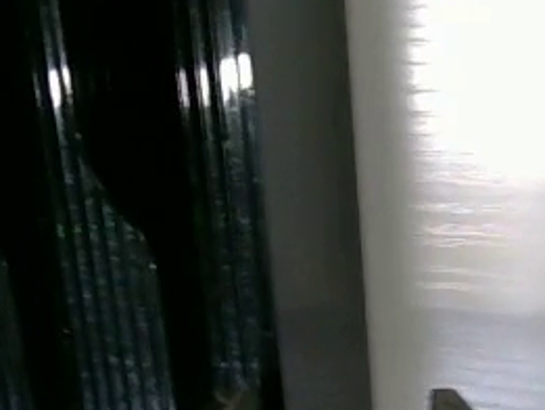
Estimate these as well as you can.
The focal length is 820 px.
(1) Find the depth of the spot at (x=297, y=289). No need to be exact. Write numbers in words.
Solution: Sixteen centimetres
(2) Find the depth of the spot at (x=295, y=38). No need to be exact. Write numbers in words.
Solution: Sixteen centimetres
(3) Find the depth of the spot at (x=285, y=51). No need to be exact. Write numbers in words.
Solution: Sixteen centimetres
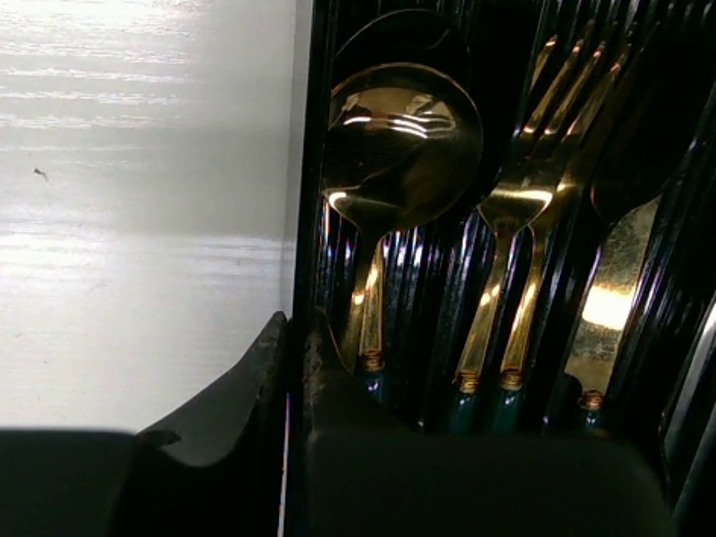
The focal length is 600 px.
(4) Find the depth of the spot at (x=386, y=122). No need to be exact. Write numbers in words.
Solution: Fifteen centimetres
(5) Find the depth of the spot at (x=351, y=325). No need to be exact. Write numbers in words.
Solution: Eighteen centimetres
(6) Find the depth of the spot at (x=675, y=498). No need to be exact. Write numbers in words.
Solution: Twenty-four centimetres
